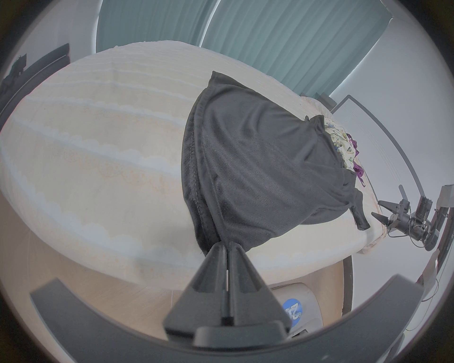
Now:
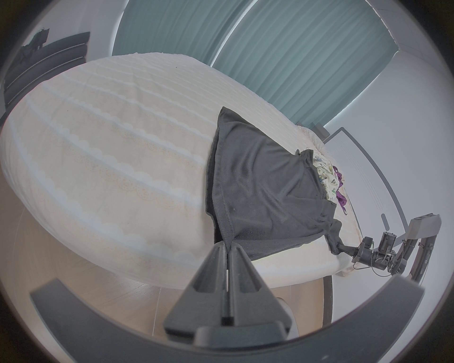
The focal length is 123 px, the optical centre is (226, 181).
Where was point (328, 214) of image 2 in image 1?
[349, 184]
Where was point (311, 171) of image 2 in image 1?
[325, 138]
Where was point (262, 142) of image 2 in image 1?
[265, 106]
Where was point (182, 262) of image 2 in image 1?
[159, 262]
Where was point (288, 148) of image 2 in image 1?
[296, 114]
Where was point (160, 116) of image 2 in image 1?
[137, 88]
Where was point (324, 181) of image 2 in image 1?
[340, 148]
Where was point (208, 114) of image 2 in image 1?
[196, 80]
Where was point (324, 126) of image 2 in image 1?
[330, 95]
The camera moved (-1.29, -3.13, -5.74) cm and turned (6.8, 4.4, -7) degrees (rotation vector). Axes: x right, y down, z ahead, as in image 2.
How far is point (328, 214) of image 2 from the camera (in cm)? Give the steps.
Same point in image 1: (349, 184)
Lens distortion: too large to triangulate
Depth ~ 37.2 cm
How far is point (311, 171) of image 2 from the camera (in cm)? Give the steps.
Same point in image 1: (325, 138)
Lens distortion: too large to triangulate
Depth ~ 51.0 cm
